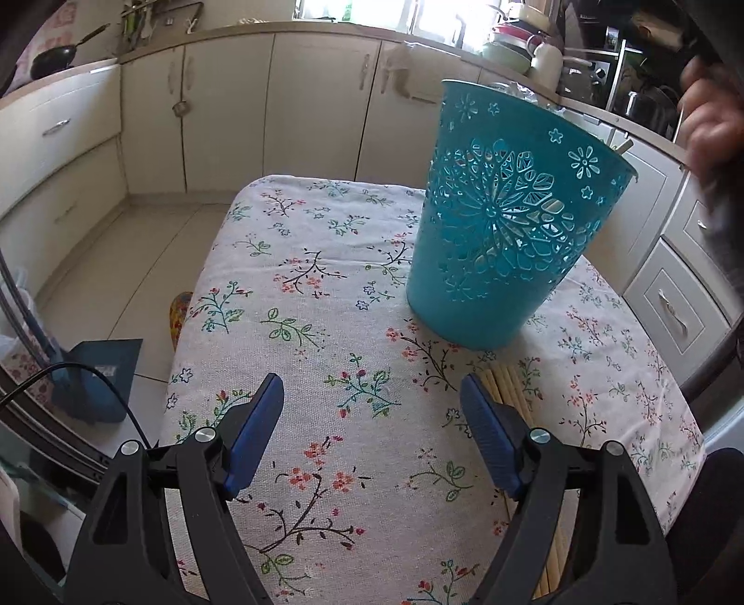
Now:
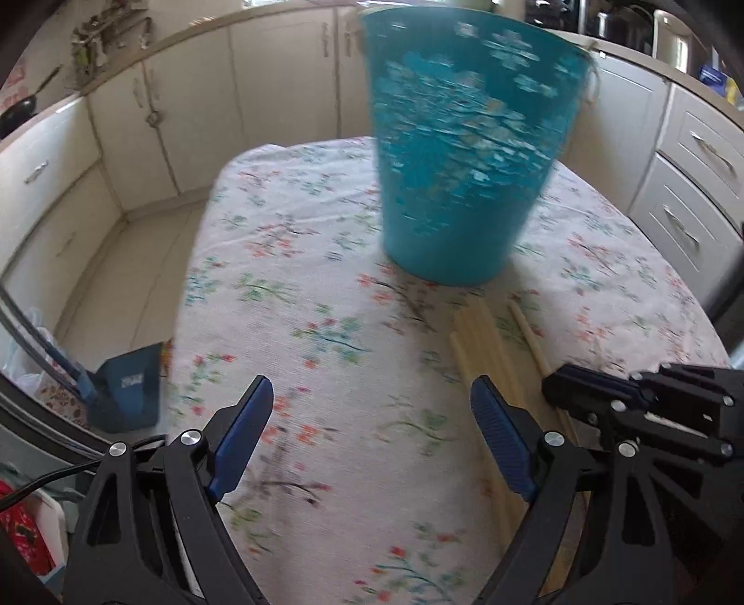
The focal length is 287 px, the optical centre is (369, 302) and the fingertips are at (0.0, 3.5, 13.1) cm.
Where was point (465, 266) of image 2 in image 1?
[486, 333]
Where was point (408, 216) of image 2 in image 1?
[447, 282]
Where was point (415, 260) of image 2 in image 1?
[442, 322]
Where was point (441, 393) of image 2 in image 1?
[461, 446]
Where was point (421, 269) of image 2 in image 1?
[446, 331]
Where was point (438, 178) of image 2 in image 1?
[488, 255]
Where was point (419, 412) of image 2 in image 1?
[443, 463]
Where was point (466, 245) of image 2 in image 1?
[493, 317]
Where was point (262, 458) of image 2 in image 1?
[297, 504]
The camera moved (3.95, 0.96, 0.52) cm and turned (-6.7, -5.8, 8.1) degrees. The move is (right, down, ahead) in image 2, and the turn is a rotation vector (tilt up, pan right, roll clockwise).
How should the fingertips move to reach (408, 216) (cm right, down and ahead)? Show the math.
In image 1: (447, 282)
Lens distortion: small
Without the rotation = (447, 282) rotated by (6.7, 5.8, -8.1) degrees = (475, 233)
Shift in x = 475 − 408 = 67 px
Pixels from centre = 475 − 369 = 106 px
Depth = (focal length × move right − pixels from centre × move ahead) / shift = (287 × 3.95 − 106 × 0.52) / 67 = (1133.65 − 55.12) / 67 = 1078.53 / 67 = 16.1 cm
Right of the camera ≈ 2.2 cm
Down from the camera ≈ -5.0 cm
From the fingertips = (right, down, depth) − fingertips = (2.2, -5.0, 16.1) − (0.0, 3.5, 13.1) = (2.2, -8.5, 3.0) cm
Between the fingers? no
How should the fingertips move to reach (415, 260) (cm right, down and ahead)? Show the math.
In image 1: (442, 322)
Lens distortion: small
Without the rotation = (442, 322) rotated by (6.7, 5.8, -8.1) degrees = (474, 276)
Shift in x = 474 − 415 = 59 px
Pixels from centre = 474 − 369 = 105 px
Depth = (focal length × move right − pixels from centre × move ahead) / shift = (287 × 3.95 − 105 × 0.52) / 59 = (1133.65 − 54.6) / 59 = 1079.05 / 59 = 18.3 cm
Right of the camera = (x − centre x) × depth / focal length = (415 − 369) × 18.3 / 287 = 2.9 cm
Down from the camera = (y − centre y) × depth / focal length = (260 − 302) × 18.3 / 287 = -2.7 cm
From the fingertips = (right, down, depth) − fingertips = (2.9, -2.7, 18.3) − (0.0, 3.5, 13.1) = (2.9, -6.2, 5.2) cm
Between the fingers? no
